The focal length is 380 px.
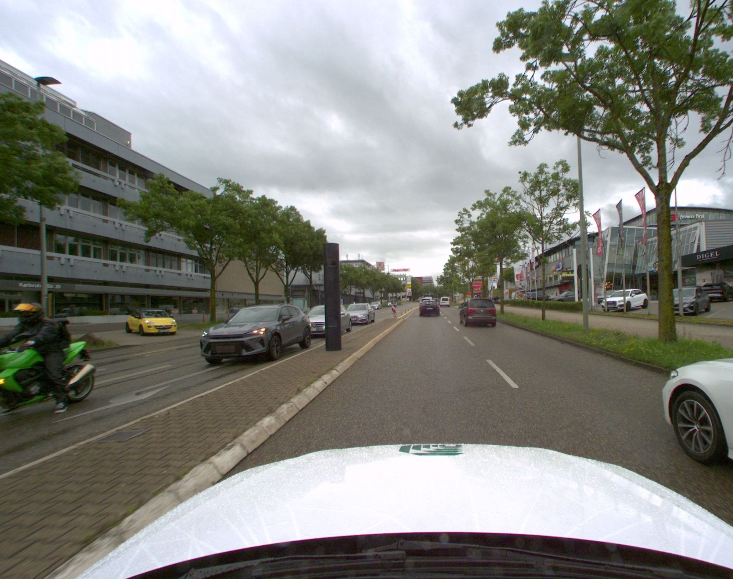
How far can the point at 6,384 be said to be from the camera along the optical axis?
619cm

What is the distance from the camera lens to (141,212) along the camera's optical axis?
90.3 feet

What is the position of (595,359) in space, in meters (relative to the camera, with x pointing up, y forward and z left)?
(-1.71, 8.67, -5.66)

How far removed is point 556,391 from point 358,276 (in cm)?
6710

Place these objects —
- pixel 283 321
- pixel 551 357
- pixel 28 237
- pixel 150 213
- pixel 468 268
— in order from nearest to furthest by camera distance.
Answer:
pixel 551 357 → pixel 283 321 → pixel 150 213 → pixel 28 237 → pixel 468 268

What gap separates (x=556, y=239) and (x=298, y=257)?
93.6ft

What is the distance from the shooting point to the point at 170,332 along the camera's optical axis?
23.8 metres

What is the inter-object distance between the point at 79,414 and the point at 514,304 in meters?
49.8

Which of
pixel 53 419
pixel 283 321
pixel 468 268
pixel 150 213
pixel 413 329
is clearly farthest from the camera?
pixel 468 268

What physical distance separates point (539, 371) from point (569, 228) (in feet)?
45.3

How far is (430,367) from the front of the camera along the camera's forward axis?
8.44 metres

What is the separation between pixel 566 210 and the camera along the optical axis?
1690 centimetres

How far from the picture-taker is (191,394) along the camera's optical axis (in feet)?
22.9

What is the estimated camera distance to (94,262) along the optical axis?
127ft

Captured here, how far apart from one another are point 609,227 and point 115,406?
188 feet

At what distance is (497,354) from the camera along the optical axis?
10.2 m

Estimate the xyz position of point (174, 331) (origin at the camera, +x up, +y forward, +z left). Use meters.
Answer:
(-2.40, 24.03, 10.73)

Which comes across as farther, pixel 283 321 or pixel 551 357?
pixel 283 321

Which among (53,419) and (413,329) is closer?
(53,419)

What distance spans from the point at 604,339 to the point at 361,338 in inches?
319

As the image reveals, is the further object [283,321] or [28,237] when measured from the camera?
[28,237]

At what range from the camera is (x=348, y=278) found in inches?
2810

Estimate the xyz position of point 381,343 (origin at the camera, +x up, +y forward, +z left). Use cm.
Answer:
(-187, 1345, -62)
